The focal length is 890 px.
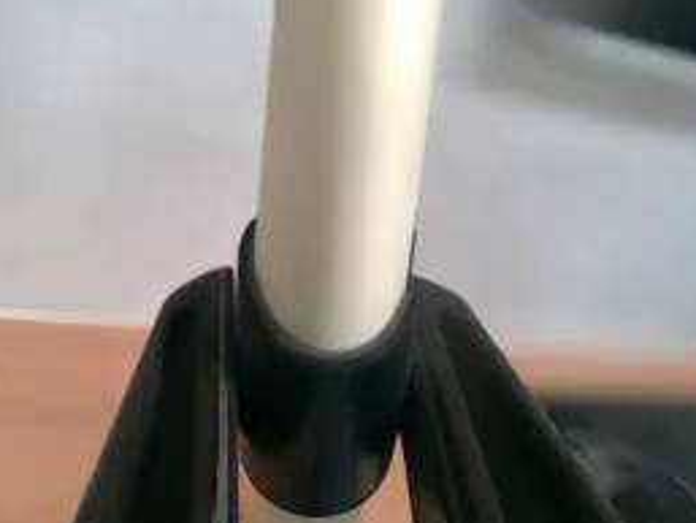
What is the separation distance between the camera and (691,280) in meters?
1.00

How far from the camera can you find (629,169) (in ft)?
3.16

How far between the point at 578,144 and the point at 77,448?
0.57 meters

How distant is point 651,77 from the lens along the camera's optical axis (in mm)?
889

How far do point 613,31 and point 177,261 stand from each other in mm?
425

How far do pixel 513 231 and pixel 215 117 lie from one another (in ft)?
1.22

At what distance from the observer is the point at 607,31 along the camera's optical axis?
756 mm

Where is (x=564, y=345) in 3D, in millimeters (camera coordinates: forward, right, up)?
(1081, 256, -103)

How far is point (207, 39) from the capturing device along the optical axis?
0.71 metres

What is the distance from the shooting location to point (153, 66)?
0.71m

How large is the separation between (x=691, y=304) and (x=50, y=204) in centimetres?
68.7

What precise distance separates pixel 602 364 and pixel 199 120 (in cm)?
52.4

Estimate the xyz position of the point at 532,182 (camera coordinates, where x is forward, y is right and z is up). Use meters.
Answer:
(0.934, 0.184, 0.078)

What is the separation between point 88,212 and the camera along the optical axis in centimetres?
76.7

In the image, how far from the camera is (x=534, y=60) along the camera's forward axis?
0.84 meters

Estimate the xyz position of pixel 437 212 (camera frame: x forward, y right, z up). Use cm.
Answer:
(92.6, 8.9, 4.8)

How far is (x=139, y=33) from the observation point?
0.68 meters

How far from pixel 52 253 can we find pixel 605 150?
55.8 cm
